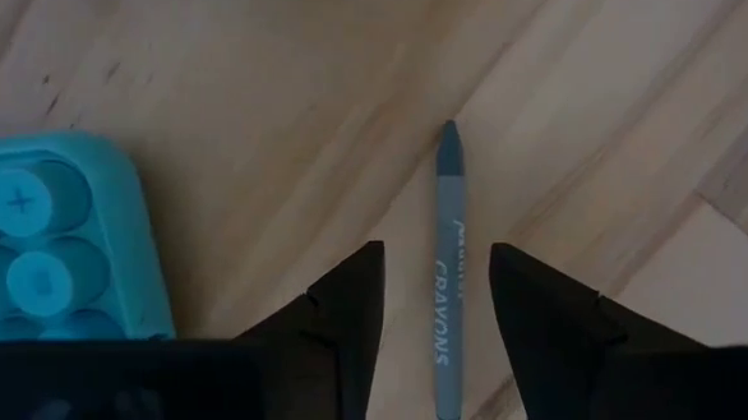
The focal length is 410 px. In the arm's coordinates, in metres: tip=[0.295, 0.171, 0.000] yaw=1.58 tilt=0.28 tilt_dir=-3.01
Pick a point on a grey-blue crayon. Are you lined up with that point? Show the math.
Grey-blue crayon: pixel (451, 267)
Spot straight below the gripper: (444, 259)
Gap right in the picture ~ 0.002 m
Gap up in the picture ~ -0.002 m
Picture right, in the arm's axes = (cos(yaw), sin(yaw)) = (cos(1.58), sin(1.58)) = (-0.009, 1.000)
Picture up, in the arm's axes = (-sin(yaw), cos(yaw)) = (-1.000, -0.009)
Move = gap right * picture right + gap up * picture up = 0.002 * (-0.009, 1.000) + (-0.002) * (-1.000, -0.009) = (0.002, 0.002) m
Target = tip + move = (0.295, 0.171) + (0.002, 0.002) = (0.297, 0.173) m
Distance to move = sqrt(0.002**2 + 0.002**2) = 0.003 m
Lined up (within 0.02 m)? 0.003 < 0.02, so yes
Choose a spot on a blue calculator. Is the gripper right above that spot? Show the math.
Blue calculator: pixel (60, 254)
Spot straight below the gripper: (444, 259)
Gap right in the picture ~ -0.090 m
Gap up in the picture ~ 0.006 m
Picture right, in the arm's axes = (cos(yaw), sin(yaw)) = (cos(1.58), sin(1.58)) = (-0.009, 1.000)
Picture up, in the arm's axes = (-sin(yaw), cos(yaw)) = (-1.000, -0.009)
Move = gap right * picture right + gap up * picture up = -0.090 * (-0.009, 1.000) + 0.006 * (-1.000, -0.009) = (-0.005, -0.090) m
Target = tip + move = (0.295, 0.171) + (-0.005, -0.090) = (0.290, 0.081) m
Distance to move = sqrt((-0.005)**2 + (-0.090)**2) = 0.090 m
Lined up (within 0.02 m)? 0.090 >= 0.02, so no
